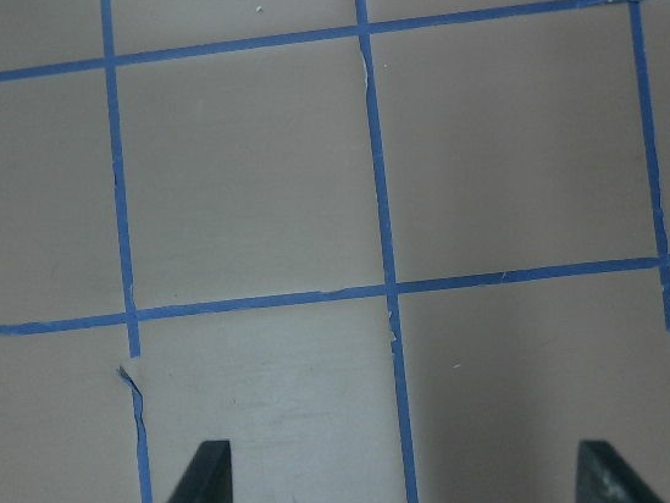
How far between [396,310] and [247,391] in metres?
0.15

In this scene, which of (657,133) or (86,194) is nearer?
(657,133)

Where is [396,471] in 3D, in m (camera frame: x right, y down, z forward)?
(0.055, 0.197, 0.505)

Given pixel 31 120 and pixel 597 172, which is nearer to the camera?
pixel 597 172

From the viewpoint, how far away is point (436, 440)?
0.50 meters

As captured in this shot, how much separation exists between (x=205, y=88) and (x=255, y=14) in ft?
0.27

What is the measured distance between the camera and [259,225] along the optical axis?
1.716 feet

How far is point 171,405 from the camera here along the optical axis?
20.69 inches

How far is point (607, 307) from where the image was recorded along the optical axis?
1.615ft

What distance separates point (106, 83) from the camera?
1.771 feet

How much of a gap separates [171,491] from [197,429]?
0.06m

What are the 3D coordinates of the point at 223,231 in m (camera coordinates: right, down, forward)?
(-0.102, -0.019, 0.526)

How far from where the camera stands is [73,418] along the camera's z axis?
533mm

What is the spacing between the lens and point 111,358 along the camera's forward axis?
1.745 ft

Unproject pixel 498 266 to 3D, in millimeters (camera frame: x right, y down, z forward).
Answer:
(146, 14, 502)

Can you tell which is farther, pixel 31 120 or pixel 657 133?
pixel 31 120

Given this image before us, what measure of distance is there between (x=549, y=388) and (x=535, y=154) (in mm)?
209

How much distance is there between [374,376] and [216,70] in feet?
1.04

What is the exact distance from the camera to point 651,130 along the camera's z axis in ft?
1.62

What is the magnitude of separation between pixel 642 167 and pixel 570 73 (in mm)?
106

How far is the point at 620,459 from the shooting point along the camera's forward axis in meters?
0.13
